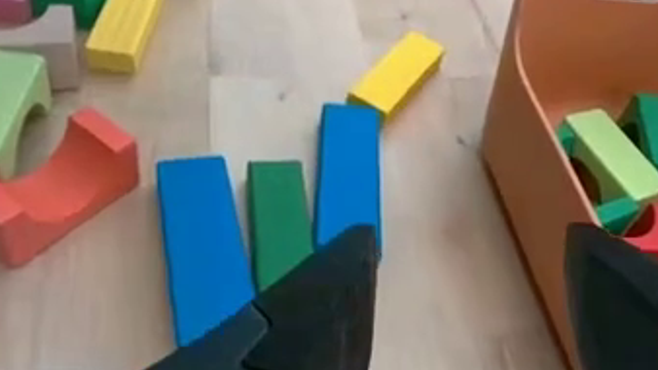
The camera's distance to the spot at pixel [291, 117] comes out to 32.9 cm.
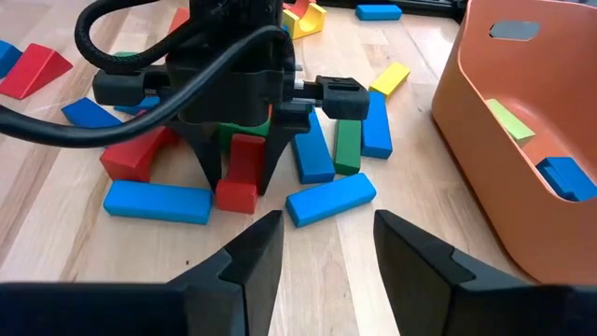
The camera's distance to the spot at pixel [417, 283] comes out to 7.3 cm.
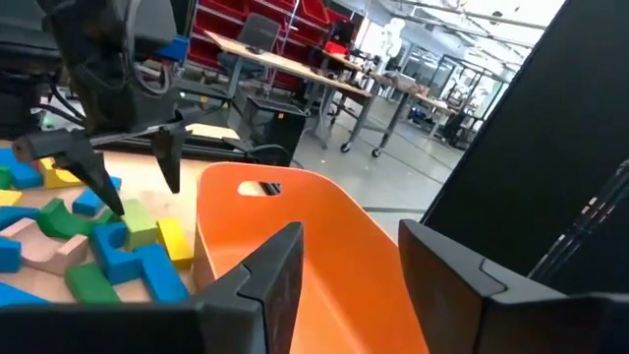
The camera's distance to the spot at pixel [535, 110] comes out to 112.4 cm.
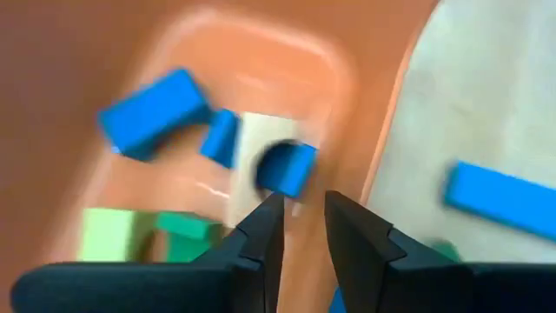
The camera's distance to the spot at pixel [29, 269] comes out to 17.2 cm.
